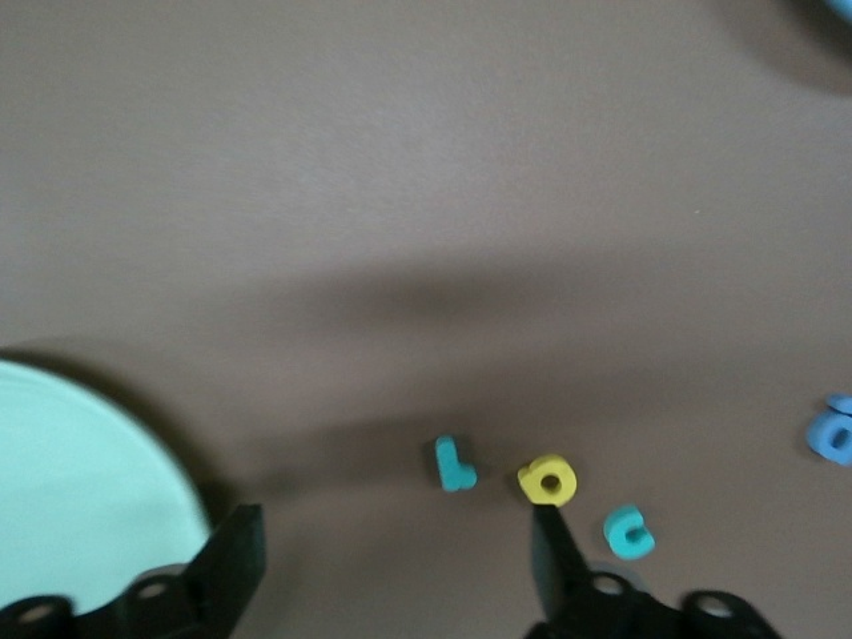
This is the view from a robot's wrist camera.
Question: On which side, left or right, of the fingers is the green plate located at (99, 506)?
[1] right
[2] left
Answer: 2

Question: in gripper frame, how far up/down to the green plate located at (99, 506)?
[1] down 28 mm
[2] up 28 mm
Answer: 1

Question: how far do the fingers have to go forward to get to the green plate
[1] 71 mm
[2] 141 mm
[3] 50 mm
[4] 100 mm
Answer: 1

